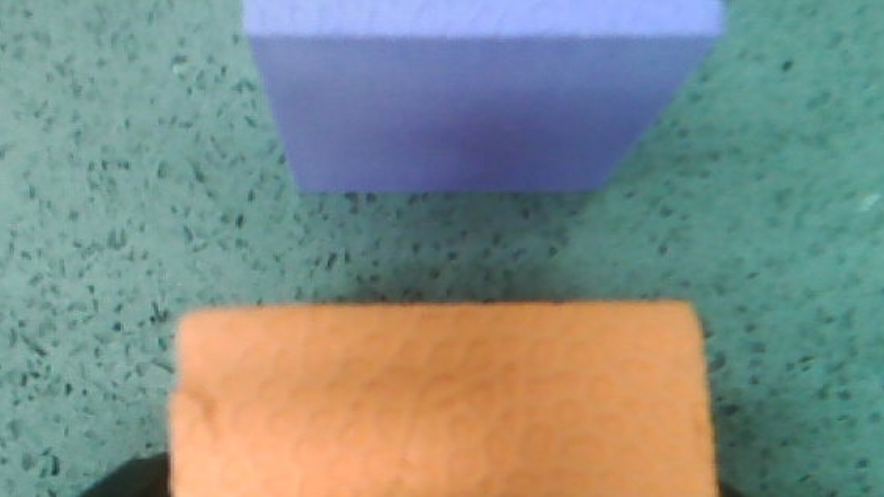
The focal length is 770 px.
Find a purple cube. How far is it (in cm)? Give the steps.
Pixel: (408, 87)
Endpoints: (267, 87), (677, 87)
Size in the image = 677 − 267 = 410 px
Actual size ≈ 5.9 cm
Depth = focal length × actual size / size in the image = 770 × 5.9 / 410 = 11.1 cm
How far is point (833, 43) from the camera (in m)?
0.162
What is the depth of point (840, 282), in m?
0.153
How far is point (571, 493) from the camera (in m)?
0.085
